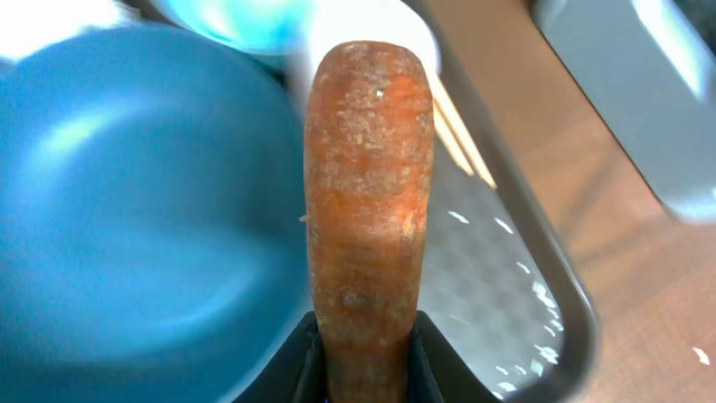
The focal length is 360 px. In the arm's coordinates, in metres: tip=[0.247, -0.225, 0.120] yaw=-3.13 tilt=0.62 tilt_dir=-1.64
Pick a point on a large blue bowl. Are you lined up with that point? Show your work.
Large blue bowl: pixel (154, 281)
Where the gripper would land if lowered vertically: (356, 331)
Error right in the picture ≈ -0.114 m
Error up in the picture ≈ 0.004 m
Picture right, in the arm's axes = (cos(yaw), sin(yaw)) = (cos(-3.13), sin(-3.13)) = (-1.000, -0.012)
Picture up, in the arm's axes = (-sin(yaw), cos(yaw)) = (0.012, -1.000)
Move = error right × picture right + error up × picture up = -0.114 × (-1.000, -0.012) + 0.004 × (0.012, -1.000) = (0.114, -0.003) m
New position = tip + move = (0.247, -0.225) + (0.114, -0.003) = (0.361, -0.228) m
Length of the move = √(0.114² + (-0.003)²) = 0.114 m
Lined up (within 0.02 m)? 0.114 ≥ 0.02, so no
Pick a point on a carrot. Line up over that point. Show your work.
Carrot: pixel (369, 115)
Where the gripper would land if lowered vertically: (356, 331)
Error right in the picture ≈ 0.001 m
Error up in the picture ≈ 0.045 m
Picture right, in the arm's axes = (cos(yaw), sin(yaw)) = (cos(-3.13), sin(-3.13)) = (-1.000, -0.012)
Picture up, in the arm's axes = (-sin(yaw), cos(yaw)) = (0.012, -1.000)
Move = error right × picture right + error up × picture up = 0.001 × (-1.000, -0.012) + 0.045 × (0.012, -1.000) = (0.000, -0.045) m
New position = tip + move = (0.247, -0.225) + (0.000, -0.045) = (0.247, -0.270) m
Length of the move = √(0.000² + (-0.045)²) = 0.045 m
Lined up before the move (within 0.02 m)? 0.045 ≥ 0.02, so no
